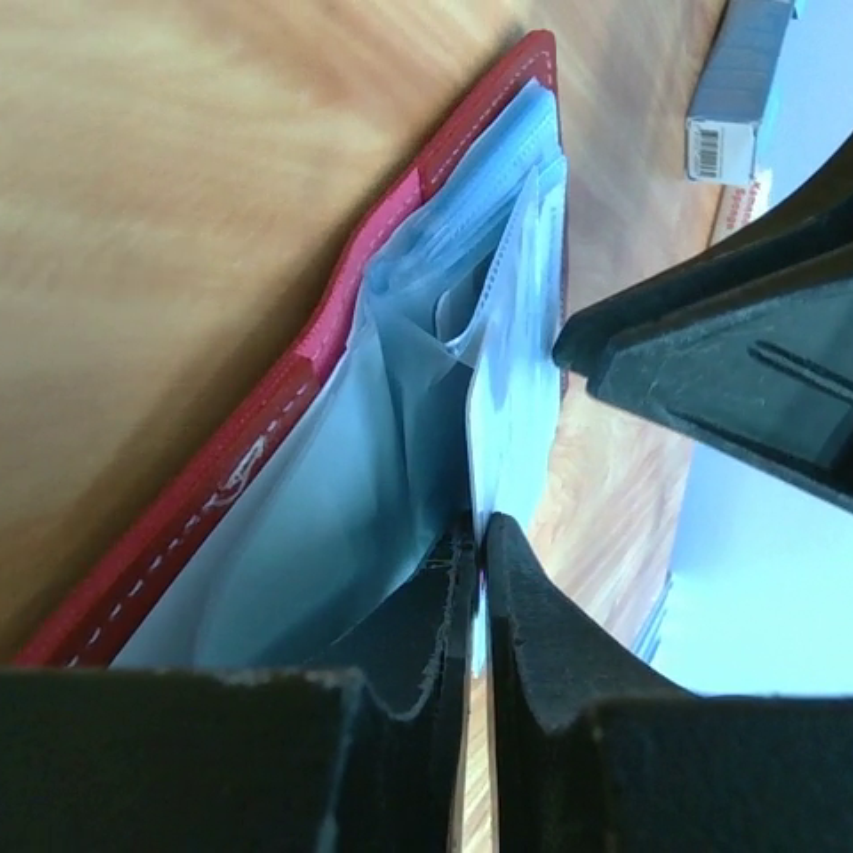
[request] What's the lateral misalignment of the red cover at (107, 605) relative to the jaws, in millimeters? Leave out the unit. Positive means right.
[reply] -39
